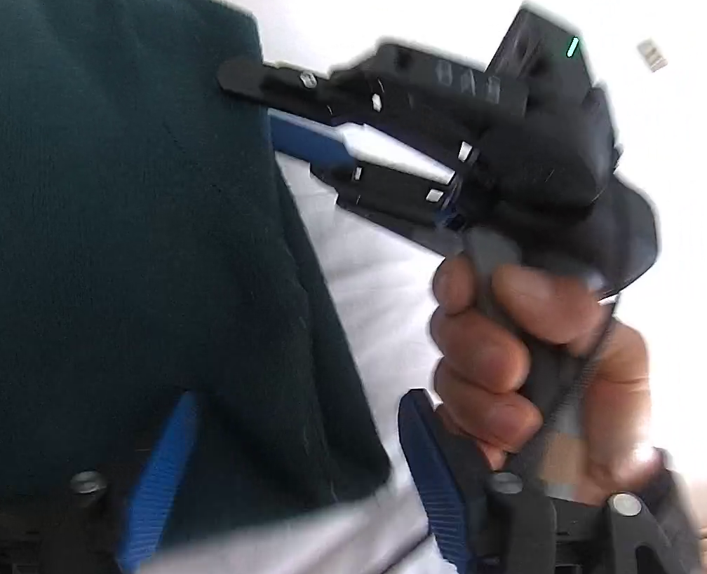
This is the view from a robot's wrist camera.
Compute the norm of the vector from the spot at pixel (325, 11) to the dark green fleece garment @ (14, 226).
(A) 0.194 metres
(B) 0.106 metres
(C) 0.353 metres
C
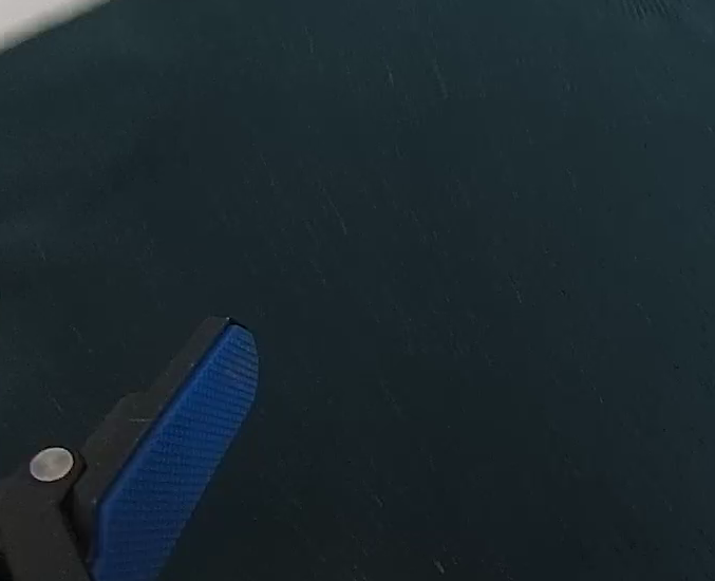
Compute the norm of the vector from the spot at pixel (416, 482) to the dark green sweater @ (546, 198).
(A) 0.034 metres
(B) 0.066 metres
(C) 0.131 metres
C
